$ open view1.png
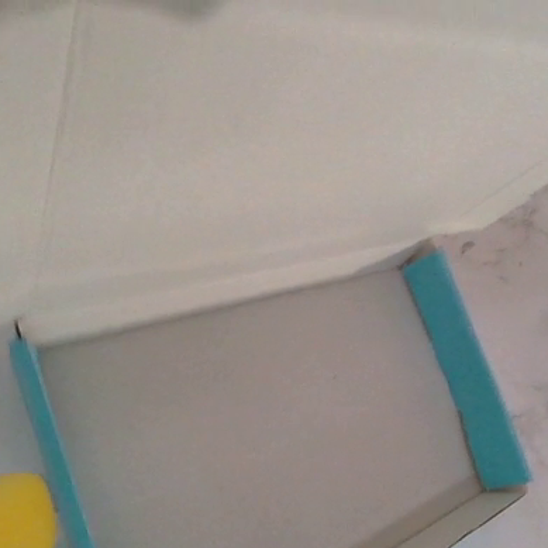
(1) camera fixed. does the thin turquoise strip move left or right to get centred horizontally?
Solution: left
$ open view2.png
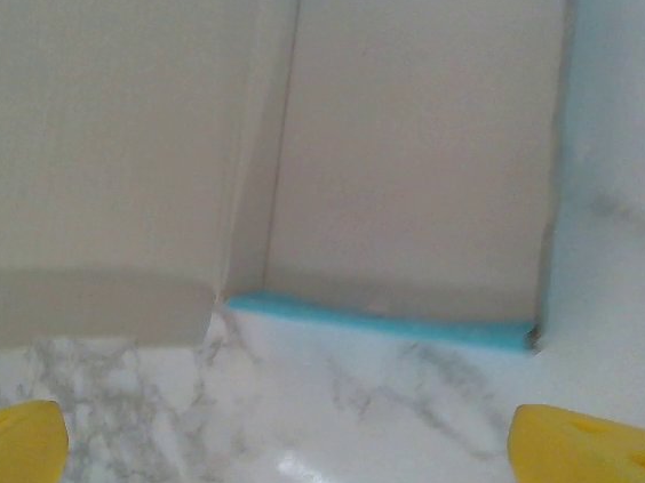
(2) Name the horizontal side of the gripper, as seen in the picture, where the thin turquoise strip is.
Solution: right
